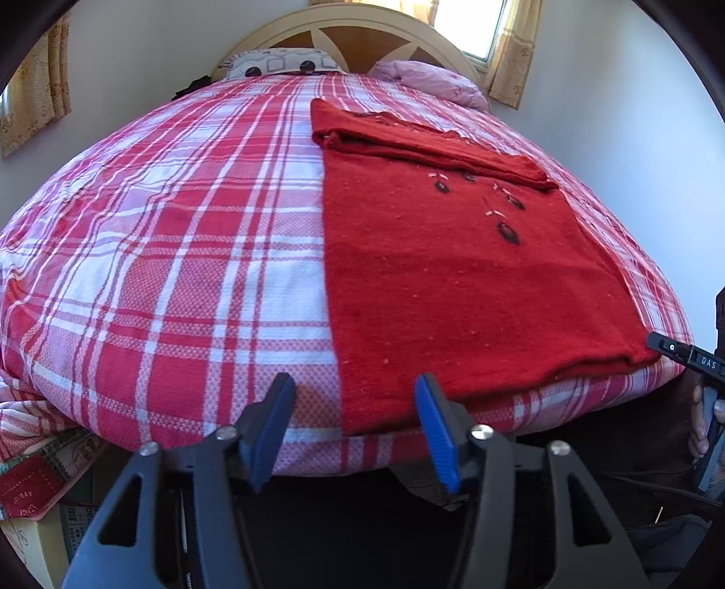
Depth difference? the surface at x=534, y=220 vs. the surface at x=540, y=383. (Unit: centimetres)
11.6
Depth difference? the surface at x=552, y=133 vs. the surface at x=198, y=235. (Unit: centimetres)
129.5
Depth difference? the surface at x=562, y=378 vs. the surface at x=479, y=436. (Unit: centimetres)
7.0
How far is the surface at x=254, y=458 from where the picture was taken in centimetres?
6.6
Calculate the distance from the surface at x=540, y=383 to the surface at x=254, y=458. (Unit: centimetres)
15.6
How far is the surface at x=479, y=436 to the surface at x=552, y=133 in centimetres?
254.0
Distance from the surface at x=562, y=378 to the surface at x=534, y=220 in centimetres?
19.3
